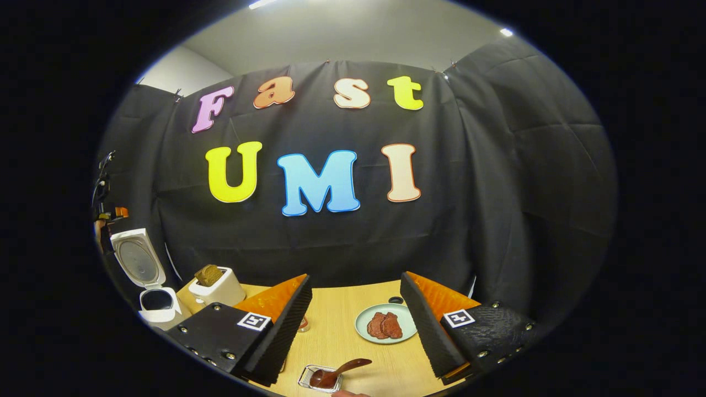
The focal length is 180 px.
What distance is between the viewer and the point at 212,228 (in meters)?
0.66

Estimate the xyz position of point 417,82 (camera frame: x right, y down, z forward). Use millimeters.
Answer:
(404, -866, 835)

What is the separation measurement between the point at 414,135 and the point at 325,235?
0.69m

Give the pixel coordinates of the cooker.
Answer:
(157,303)

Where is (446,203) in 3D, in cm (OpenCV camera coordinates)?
(45.1, 0.9, 78.5)

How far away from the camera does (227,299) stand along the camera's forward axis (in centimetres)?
40.7

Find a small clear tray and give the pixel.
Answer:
[306,380]

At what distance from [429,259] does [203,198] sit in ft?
3.86

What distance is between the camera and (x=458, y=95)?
0.79 m

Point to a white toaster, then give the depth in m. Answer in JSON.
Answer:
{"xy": [218, 289], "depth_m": 0.377}

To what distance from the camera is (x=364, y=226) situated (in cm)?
75.0

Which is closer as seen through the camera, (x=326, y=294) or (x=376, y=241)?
(x=326, y=294)

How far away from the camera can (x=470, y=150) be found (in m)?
0.76

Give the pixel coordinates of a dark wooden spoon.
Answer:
(359,363)

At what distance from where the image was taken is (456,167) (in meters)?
0.78

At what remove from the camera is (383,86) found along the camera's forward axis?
806 mm

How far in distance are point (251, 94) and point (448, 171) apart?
3.837ft

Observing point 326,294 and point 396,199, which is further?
point 396,199

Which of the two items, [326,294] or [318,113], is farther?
[318,113]

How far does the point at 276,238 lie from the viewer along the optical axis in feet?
2.33

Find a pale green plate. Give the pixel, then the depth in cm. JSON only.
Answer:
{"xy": [364, 331], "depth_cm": 39.4}

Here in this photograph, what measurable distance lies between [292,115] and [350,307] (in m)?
0.97
